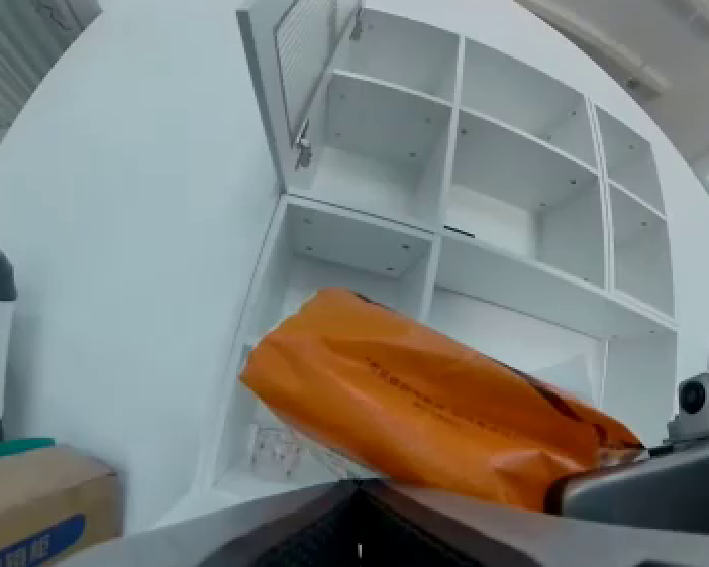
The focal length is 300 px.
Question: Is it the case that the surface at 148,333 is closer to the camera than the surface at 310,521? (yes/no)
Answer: no

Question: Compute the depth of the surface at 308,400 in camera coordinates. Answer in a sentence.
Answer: The z-distance from the camera to the surface at 308,400 is 10.7cm.

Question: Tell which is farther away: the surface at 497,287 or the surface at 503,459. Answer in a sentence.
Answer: In terms of distance to the camera, between the surface at 497,287 and the surface at 503,459 the larger belongs to the surface at 497,287.

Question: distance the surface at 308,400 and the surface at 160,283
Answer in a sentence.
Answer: Between the surface at 308,400 and the surface at 160,283, the distance is 75.7cm.

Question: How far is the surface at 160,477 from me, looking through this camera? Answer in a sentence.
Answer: In this image, the depth of the surface at 160,477 is roughly 56.3cm.

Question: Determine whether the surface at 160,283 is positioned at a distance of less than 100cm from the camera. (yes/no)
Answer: yes

